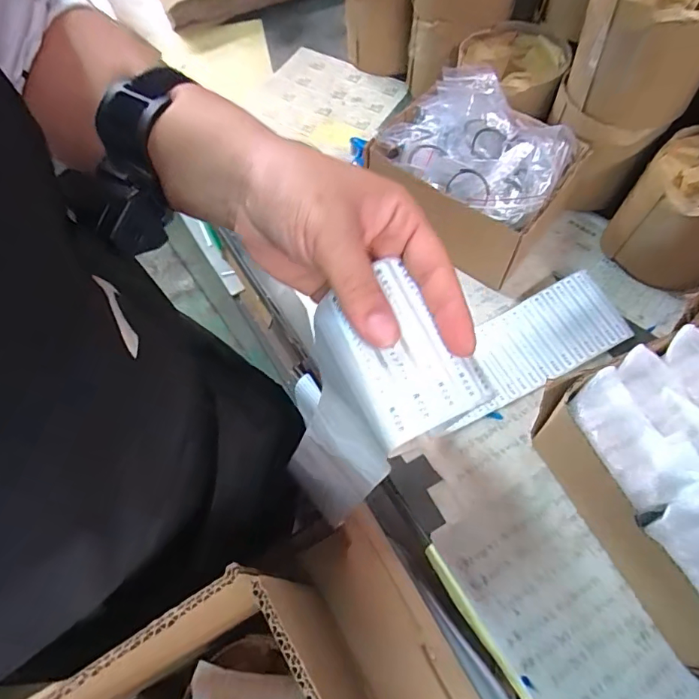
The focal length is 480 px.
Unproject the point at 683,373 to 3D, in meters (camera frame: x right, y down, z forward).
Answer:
(0.260, 0.018, 0.376)

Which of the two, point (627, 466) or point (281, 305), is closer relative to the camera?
point (627, 466)

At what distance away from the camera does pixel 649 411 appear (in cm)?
36.1

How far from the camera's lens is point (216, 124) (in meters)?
0.248

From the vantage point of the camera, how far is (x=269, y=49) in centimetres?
72.6

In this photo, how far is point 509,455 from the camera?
1.431ft

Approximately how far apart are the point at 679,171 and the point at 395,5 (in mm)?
414

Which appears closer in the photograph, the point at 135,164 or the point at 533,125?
the point at 135,164

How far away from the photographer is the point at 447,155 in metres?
0.467

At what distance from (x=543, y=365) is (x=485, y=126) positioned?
0.797 feet

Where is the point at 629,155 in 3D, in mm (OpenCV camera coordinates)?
(283, -197, 490)

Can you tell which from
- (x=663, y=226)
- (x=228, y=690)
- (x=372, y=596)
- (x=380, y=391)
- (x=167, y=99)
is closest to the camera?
(x=380, y=391)

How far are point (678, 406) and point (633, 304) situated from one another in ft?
0.564

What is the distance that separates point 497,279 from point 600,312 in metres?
0.104

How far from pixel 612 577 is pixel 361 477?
8.37 inches

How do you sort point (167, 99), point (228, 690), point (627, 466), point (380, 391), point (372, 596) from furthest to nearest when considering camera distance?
point (372, 596), point (228, 690), point (627, 466), point (167, 99), point (380, 391)

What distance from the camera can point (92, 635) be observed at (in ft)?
1.009

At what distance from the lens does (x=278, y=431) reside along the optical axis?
561 millimetres

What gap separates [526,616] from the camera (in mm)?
377

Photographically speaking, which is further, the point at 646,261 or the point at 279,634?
the point at 646,261

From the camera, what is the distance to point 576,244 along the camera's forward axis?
549 mm

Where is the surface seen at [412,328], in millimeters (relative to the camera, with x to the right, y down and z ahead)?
(30, -10, 232)

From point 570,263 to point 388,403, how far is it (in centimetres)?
40.4
